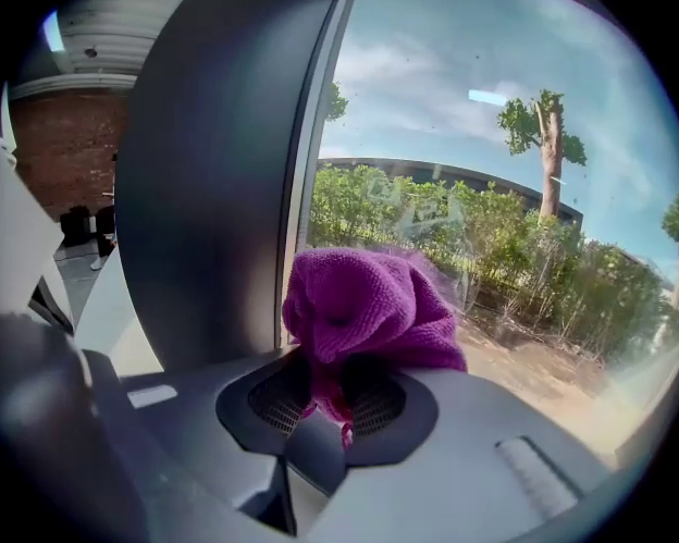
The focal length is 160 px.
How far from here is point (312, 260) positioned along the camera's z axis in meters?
0.083

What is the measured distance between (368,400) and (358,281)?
6.8cm

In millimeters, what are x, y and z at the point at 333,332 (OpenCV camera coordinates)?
(-3, 30, 78)

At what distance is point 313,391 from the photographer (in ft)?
0.310

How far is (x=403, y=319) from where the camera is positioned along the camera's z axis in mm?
69

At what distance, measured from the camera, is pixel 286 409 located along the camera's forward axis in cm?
7.2

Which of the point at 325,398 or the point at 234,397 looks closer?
the point at 234,397

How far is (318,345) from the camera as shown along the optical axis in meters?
0.080

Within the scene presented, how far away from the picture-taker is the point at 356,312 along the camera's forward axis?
0.076 metres

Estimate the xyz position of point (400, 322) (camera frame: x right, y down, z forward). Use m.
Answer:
(0.027, 0.023, 0.069)

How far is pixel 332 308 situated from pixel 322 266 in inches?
0.85

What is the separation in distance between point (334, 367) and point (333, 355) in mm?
17

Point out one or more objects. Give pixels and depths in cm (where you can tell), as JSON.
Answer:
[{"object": "glass", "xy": [510, 208]}, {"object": "cloth", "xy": [365, 307], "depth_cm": 7.3}]

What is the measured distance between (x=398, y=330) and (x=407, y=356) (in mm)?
21

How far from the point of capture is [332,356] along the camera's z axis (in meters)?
0.079

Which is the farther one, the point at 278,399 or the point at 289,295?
the point at 289,295

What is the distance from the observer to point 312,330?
86 mm
